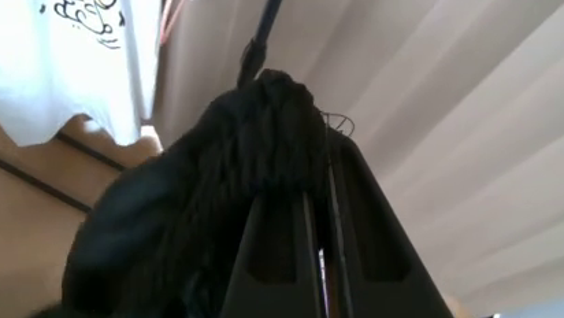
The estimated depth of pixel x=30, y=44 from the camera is 0.799 m.
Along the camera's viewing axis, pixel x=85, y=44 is 0.841 m out.
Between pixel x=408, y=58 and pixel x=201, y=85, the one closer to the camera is pixel x=408, y=58.
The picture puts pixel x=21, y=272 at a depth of 1.172 m.
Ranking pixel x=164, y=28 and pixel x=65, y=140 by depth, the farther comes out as pixel x=65, y=140.
